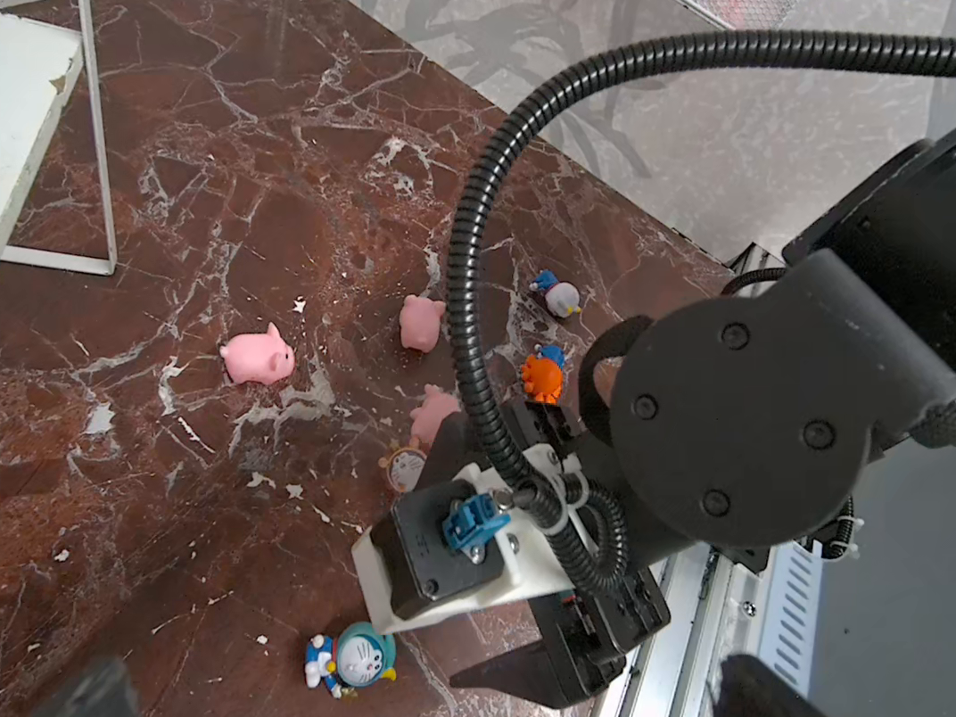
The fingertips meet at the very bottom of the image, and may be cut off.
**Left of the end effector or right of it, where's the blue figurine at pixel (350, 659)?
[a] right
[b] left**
[b] left

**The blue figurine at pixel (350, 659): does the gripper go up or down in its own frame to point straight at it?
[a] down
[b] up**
[a] down

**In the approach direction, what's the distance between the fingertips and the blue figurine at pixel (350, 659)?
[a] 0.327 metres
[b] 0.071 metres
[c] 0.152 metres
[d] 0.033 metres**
[c] 0.152 metres

